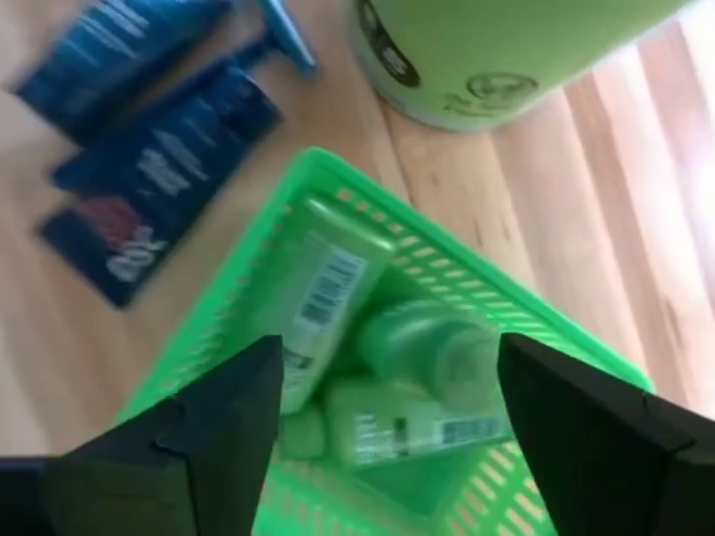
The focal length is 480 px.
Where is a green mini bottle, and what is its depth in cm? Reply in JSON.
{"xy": [329, 262], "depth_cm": 15.9}
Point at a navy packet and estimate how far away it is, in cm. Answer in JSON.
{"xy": [163, 163], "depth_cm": 17.8}
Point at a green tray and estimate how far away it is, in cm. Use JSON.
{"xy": [465, 493], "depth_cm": 20.0}
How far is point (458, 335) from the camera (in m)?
0.121
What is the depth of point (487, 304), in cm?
17.3
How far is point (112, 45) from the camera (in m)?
0.170
